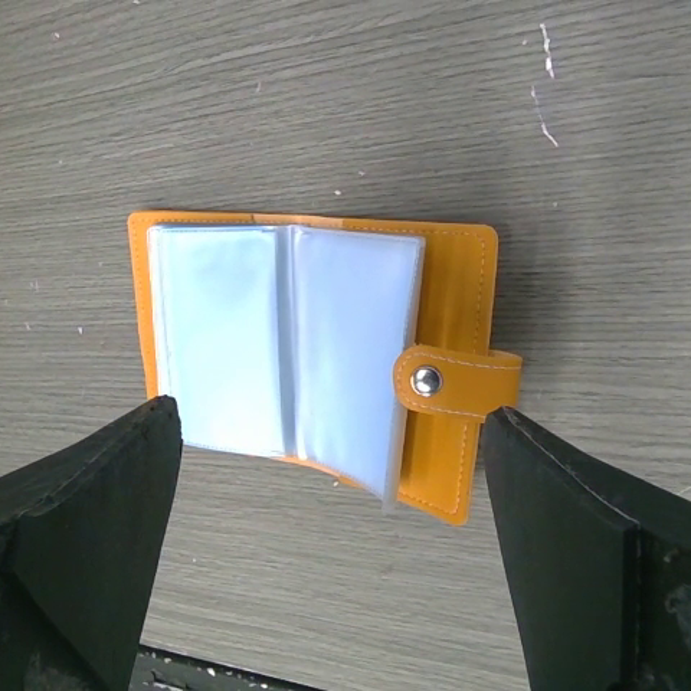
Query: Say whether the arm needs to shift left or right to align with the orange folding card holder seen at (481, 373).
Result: right
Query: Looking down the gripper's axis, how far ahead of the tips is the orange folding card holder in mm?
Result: 34 millimetres
